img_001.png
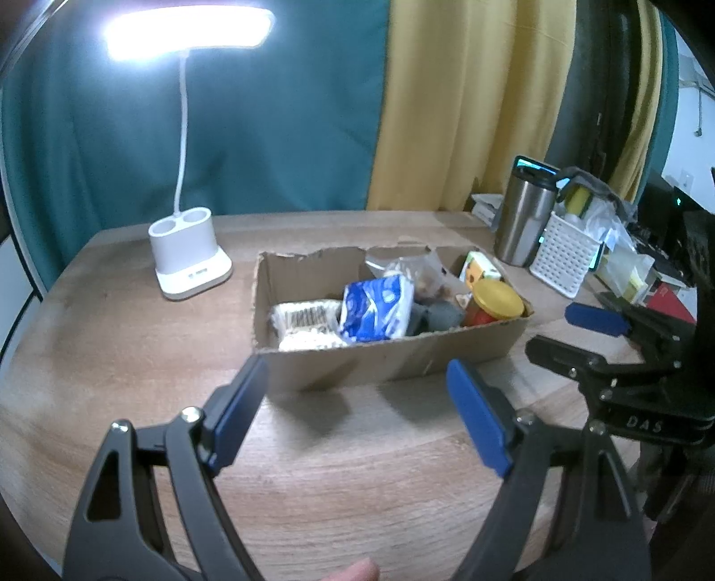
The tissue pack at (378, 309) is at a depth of 214 mm.
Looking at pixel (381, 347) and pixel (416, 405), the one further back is pixel (416, 405).
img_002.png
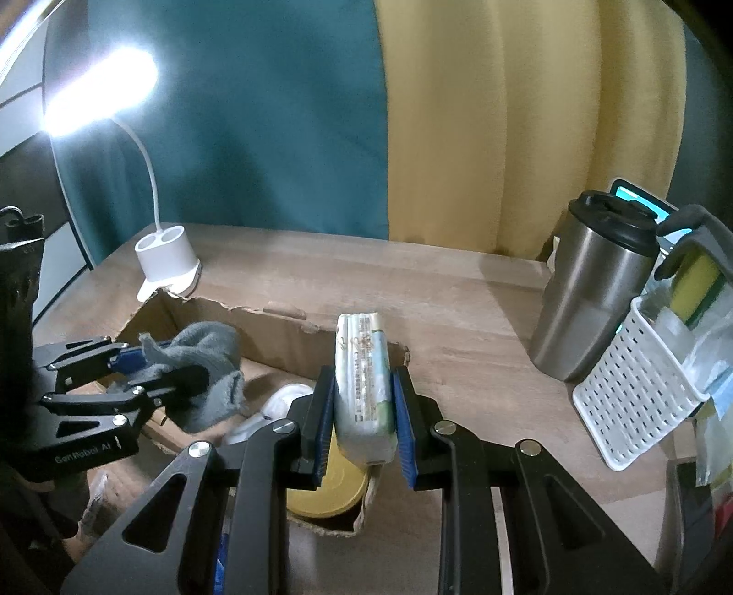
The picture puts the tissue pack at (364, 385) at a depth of 109 mm.
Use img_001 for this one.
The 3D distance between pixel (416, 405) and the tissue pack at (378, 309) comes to 93 mm.
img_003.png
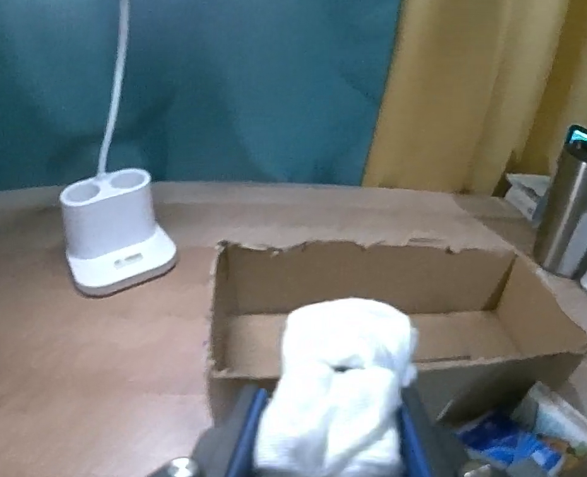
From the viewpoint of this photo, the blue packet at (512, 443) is 181 mm away.
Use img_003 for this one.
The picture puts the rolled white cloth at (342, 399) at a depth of 101 mm.
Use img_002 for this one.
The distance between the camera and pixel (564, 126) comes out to 244 mm.
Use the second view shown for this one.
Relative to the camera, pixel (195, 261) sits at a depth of 379 mm.
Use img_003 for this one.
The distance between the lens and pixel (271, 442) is 89 mm.
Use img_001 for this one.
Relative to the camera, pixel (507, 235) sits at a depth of 404 mm.
